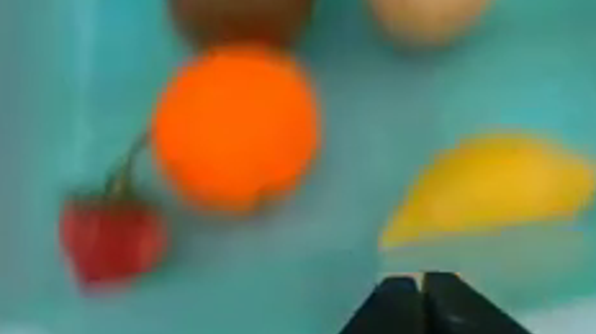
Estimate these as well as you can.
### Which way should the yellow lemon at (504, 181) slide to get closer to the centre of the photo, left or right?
Left

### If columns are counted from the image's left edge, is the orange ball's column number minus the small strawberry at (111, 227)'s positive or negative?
Positive

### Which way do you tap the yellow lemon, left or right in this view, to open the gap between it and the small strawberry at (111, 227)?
Right

